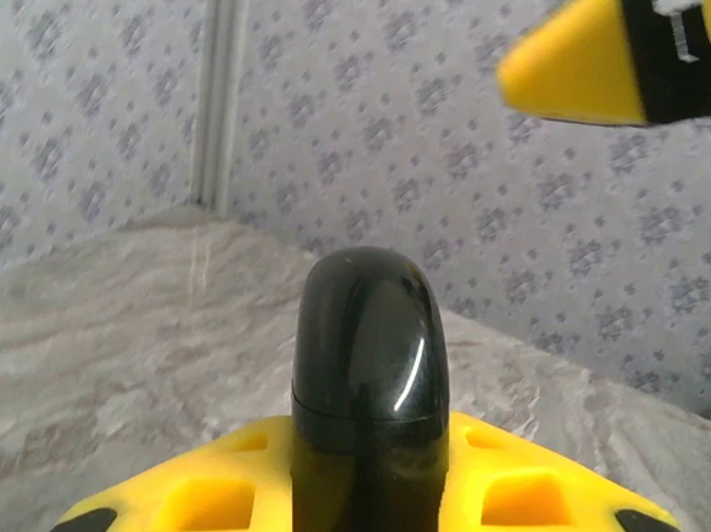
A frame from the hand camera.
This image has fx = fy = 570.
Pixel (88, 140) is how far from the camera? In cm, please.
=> 64.1
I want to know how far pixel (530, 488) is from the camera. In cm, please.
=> 7.1
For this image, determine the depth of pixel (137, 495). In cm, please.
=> 6.6
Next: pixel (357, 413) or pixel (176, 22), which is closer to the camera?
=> pixel (357, 413)
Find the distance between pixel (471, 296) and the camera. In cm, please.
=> 74.3
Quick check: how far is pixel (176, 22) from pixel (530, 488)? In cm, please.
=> 75.0
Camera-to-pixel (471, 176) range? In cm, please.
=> 68.9
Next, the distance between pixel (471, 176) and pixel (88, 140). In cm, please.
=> 45.4
